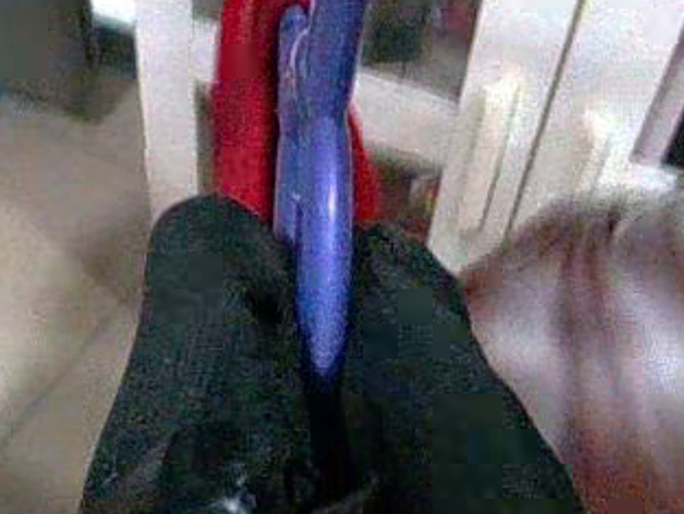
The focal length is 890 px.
Input: Which one is closer to the lens, point (250, 355) or point (658, 132), in this image? Reply in plain English.
Output: Closer: point (250, 355)
Input: Which one is closer to the lens, point (435, 180) or point (645, 75), in this image? Reply in plain English.
Output: Closer: point (645, 75)
Input: Point (326, 449) is how far from the camera? Reply in plain English.
Output: The camera is 7.3 cm from point (326, 449).
Input: Compute the depth of point (411, 392) in camera coordinates. Reply in plain English.
Output: Its depth is about 7.0 cm.
Input: If I'm looking through this camera, how far away is point (182, 322)? Reply in plain English.
Output: Roughly 7.1 cm.
